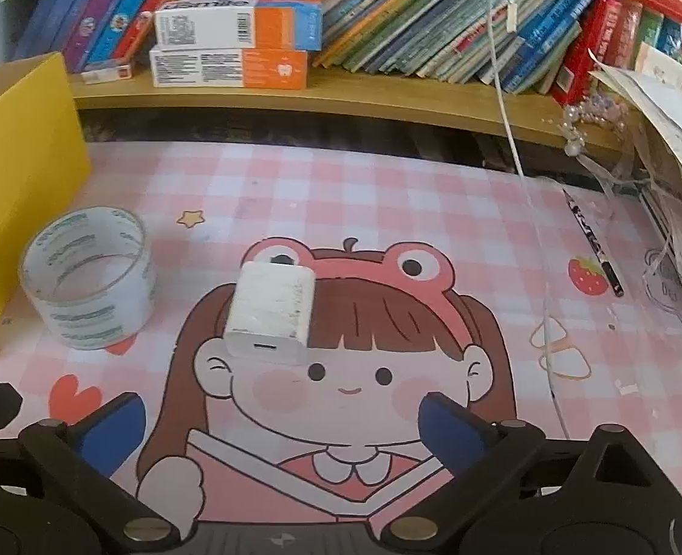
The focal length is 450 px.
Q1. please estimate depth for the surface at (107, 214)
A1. Around 256mm

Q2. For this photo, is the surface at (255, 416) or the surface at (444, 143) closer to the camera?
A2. The surface at (255, 416)

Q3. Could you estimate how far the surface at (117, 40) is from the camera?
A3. Around 384mm

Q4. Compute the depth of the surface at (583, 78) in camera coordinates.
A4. Around 399mm

